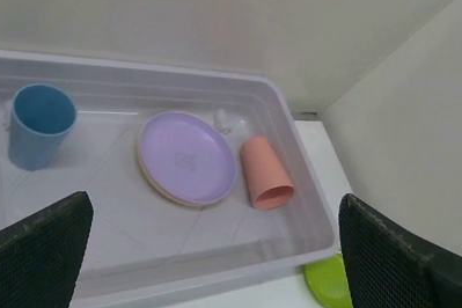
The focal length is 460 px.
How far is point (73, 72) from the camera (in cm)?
73.6
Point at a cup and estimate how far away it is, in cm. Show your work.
Position in the image: (43, 112)
Edge pixels: (40, 166), (44, 84)
Span in the image = √((44 - 40)² + (166 - 84)²) = 82 px
Actual span ≈ 12.7 cm
Depth = focal length · actual span / span in the image = 460 · 12.7 / 82 = 71.2 cm
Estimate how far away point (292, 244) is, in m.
0.883
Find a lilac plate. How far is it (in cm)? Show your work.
Position in the image: (188, 160)
Edge pixels: (142, 130), (231, 189)
Span in the image = √((231 - 142)² + (189 - 130)²) = 107 px
Actual span ≈ 19.8 cm
Depth = focal length · actual span / span in the image = 460 · 19.8 / 107 = 85.1 cm
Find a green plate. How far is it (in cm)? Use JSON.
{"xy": [327, 281], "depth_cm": 89.4}
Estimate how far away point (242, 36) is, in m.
0.819
